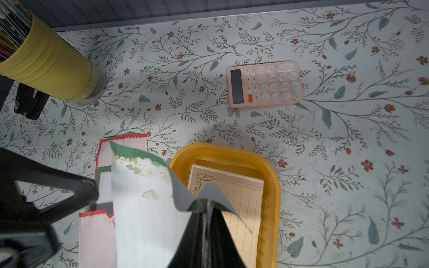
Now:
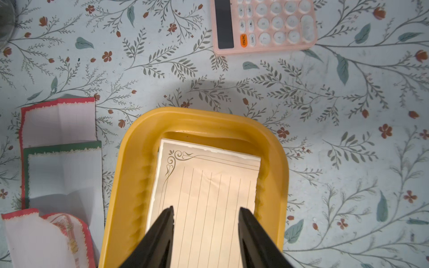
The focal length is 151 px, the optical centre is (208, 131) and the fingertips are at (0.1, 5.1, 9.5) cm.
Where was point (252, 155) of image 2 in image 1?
[257, 179]
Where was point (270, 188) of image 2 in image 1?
[271, 205]
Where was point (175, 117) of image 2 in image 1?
[203, 149]
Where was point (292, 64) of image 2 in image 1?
[287, 113]
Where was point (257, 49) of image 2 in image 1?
[260, 103]
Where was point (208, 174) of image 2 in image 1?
[224, 192]
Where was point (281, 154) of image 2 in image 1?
[276, 178]
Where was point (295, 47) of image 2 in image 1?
[288, 102]
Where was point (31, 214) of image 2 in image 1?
[99, 214]
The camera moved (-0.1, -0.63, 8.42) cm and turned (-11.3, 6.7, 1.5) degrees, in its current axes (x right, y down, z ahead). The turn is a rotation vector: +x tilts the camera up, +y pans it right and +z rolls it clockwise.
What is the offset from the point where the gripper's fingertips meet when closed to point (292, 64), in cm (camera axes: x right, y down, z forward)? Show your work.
Match in image 1: (287, 113)
Lens distortion: small
Without the rotation = (287, 113) rotated by (11.3, -6.7, -1.5) degrees = (268, 82)
Shift in x = 268 - 292 = -24 px
Pixels from centre = 268 - 208 = 60 px
Depth = (focal length * move right - pixels from centre * move ahead) / shift = (151 * (-0.1) - 60 * 8.42) / (-24) = (-15.1 - 505.2) / (-24) = -520.3 / (-24) = 21.7 cm
Right of the camera ≈ 12.1 cm
Down from the camera ≈ -9.1 cm
Offset = (right, down, depth) - fingertips = (12.1, -9.1, 21.7) - (0.1, 5.1, 9.5) = (12.0, -14.2, 12.2) cm
Between the fingers? no
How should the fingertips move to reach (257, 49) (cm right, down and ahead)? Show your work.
Match in image 1: (260, 103)
Lens distortion: small, but non-square pixels can throw off triangulation
Estimated depth ≈ 20.4 cm
Right of the camera ≈ 6.7 cm
Down from the camera ≈ -10.5 cm
Offset = (right, down, depth) - fingertips = (6.7, -10.5, 20.4) - (0.1, 5.1, 9.5) = (6.6, -15.6, 10.9) cm
Between the fingers? no
